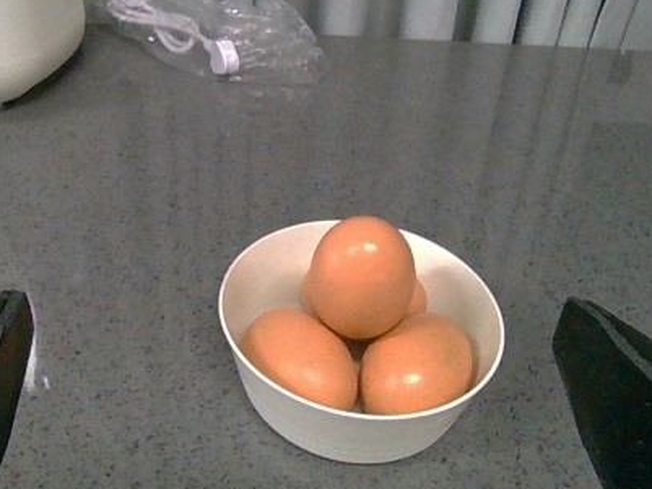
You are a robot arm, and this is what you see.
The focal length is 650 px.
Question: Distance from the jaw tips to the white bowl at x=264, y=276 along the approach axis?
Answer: In the pointing direction, the distance still to close between the jaws and the white bowl at x=264, y=276 is 16.3 cm.

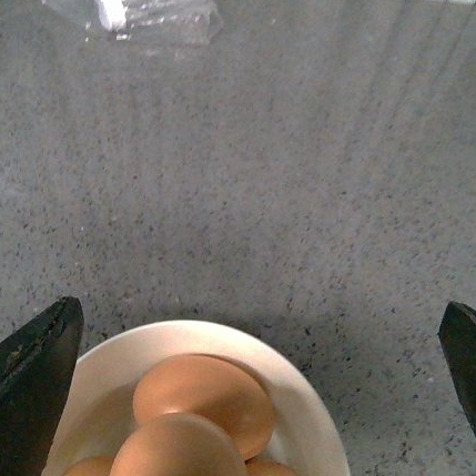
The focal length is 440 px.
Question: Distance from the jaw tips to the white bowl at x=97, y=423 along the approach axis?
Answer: In the pointing direction, the distance still to close between the jaws and the white bowl at x=97, y=423 is 3.3 cm.

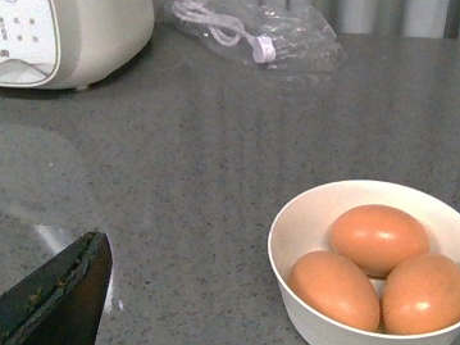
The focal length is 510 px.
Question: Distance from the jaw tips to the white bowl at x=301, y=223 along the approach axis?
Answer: In the pointing direction, the distance still to close between the jaws and the white bowl at x=301, y=223 is 16.3 cm.

